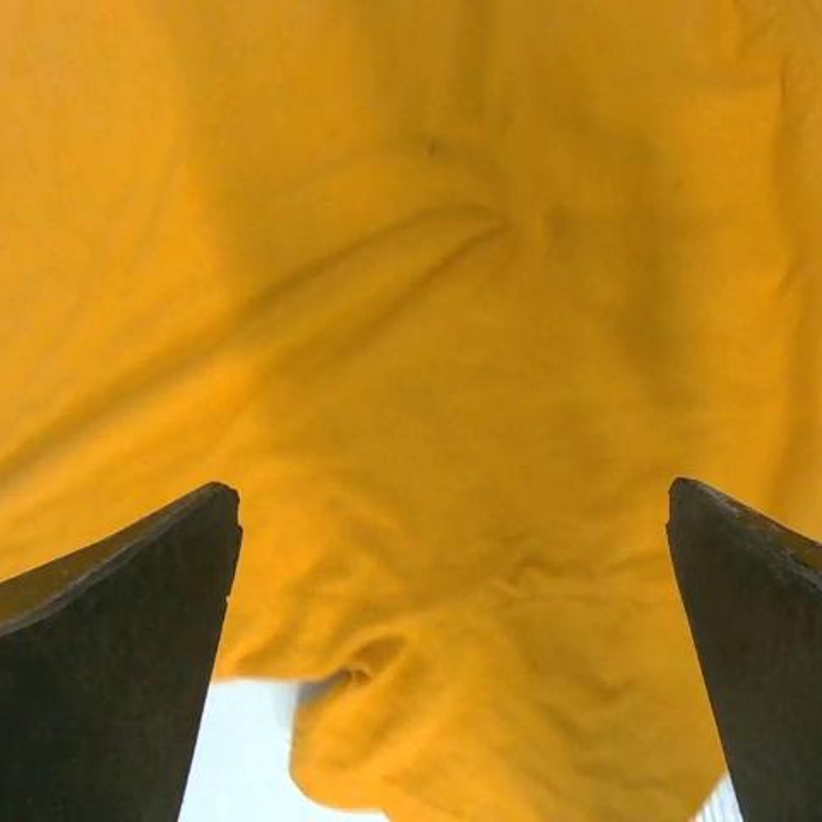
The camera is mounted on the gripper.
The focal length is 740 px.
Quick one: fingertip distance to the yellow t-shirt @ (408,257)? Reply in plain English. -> 12.8 cm in a straight line.
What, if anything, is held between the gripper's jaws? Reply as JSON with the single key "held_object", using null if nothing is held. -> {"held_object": null}
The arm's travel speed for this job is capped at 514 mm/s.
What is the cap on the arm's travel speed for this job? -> 514 mm/s
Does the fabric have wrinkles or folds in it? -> Yes, it does.
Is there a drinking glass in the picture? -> No, there is no drinking glass in view.
